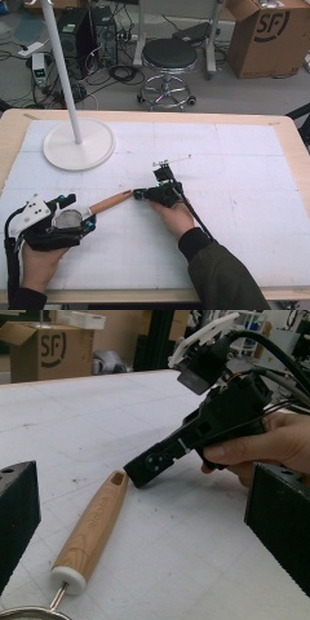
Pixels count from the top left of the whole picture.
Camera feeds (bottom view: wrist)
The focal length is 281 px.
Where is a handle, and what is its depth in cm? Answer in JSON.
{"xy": [94, 529], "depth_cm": 18.0}
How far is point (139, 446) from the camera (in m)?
0.328
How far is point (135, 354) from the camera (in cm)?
316.0
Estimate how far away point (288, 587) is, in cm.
18.7
